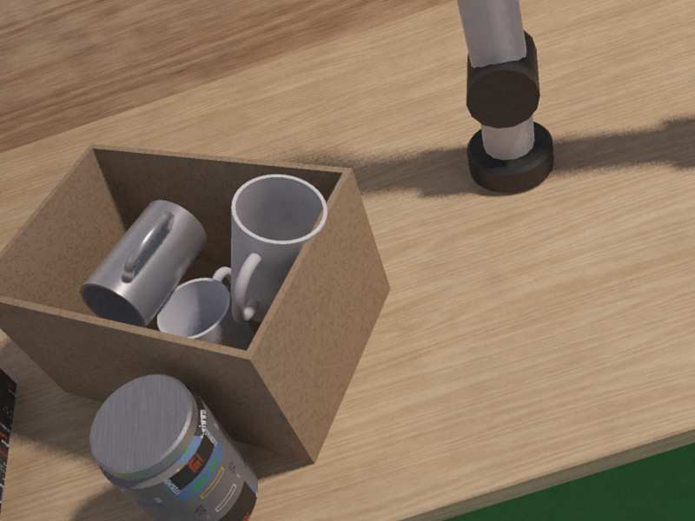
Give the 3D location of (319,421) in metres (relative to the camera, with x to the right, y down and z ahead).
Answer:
(-0.025, 0.142, 0.641)

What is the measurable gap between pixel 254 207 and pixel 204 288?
11.4cm

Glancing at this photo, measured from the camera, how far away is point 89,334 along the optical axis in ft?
1.99

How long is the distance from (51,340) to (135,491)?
0.19 meters

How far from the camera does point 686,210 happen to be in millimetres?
727

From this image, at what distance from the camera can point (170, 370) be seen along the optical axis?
1.964ft

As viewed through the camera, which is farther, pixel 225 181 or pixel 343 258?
pixel 225 181

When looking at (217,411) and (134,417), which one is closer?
(134,417)

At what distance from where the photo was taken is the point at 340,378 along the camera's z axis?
26.39 inches

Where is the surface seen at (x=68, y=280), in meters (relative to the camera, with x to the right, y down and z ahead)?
(-0.285, 0.021, 0.744)

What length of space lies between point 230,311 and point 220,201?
0.13 m

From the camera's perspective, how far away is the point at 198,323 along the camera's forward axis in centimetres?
73.4

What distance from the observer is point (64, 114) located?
1088 millimetres

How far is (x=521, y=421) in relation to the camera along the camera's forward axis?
2.045ft

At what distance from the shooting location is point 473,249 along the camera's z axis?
76.1cm

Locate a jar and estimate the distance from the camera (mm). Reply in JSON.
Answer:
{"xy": [171, 453], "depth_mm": 518}

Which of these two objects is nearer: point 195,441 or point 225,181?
point 195,441

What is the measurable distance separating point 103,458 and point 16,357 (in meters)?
0.36
